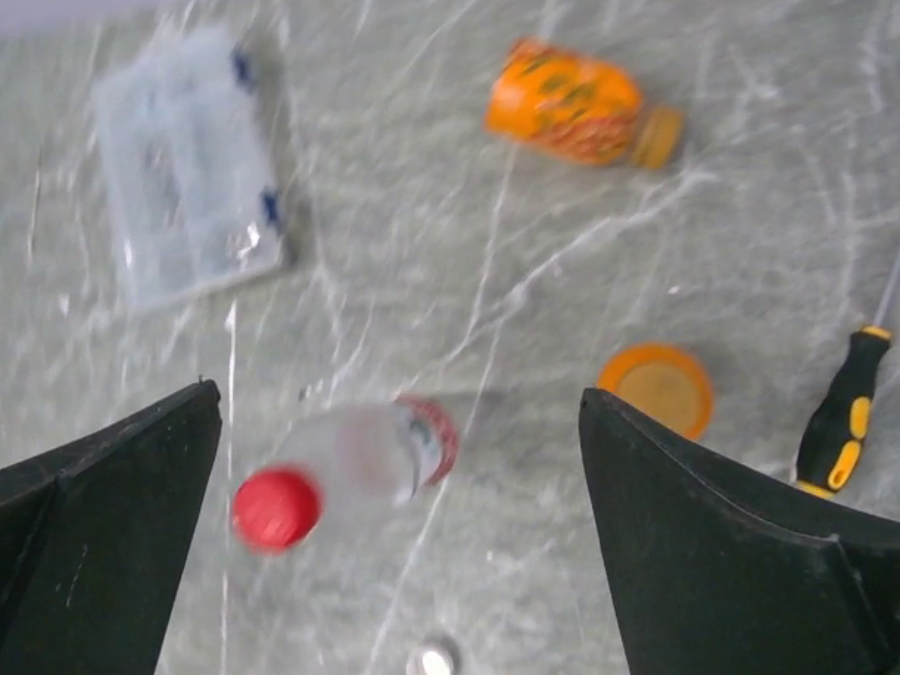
When the wrist drifts left in the image from above the orange cap seen at (657, 388), is it going toward or away from the bottle seen at (367, 451)?
toward

If arms enter from the left and right edges of the photo and the nearer arm always does the grasp, should the left arm take the orange cap seen at (657, 388)?
no

